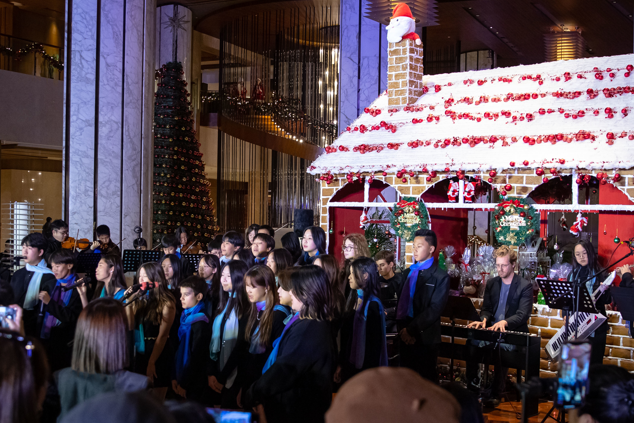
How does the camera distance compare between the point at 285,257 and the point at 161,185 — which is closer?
the point at 285,257

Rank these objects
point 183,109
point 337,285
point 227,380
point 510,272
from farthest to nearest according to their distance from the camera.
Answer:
point 183,109, point 510,272, point 337,285, point 227,380

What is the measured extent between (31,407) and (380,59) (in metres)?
15.0

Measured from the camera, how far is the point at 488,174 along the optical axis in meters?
9.85

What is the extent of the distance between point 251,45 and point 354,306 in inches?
653

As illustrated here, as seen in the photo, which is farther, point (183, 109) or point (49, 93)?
point (49, 93)

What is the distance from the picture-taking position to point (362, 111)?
639 inches

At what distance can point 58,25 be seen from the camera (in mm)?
21794

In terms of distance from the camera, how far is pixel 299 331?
160 inches

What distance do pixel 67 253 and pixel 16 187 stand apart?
57.1 feet

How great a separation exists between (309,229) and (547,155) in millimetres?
3543

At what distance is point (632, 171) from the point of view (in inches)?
347

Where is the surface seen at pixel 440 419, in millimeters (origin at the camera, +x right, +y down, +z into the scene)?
(257, 435, 1590)

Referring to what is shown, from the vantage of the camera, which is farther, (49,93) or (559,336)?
(49,93)

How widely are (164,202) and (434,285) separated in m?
6.91

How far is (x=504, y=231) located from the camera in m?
9.42

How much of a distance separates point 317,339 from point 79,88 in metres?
8.18

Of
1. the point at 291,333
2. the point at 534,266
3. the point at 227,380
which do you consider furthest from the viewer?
the point at 534,266

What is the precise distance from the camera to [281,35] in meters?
21.3

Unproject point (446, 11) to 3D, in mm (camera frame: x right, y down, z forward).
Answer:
(3123, -4821, 18802)

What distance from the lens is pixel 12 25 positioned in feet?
68.6

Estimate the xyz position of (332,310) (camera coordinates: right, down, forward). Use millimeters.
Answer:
(86, 571, 4383)

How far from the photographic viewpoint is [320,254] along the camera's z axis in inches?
268
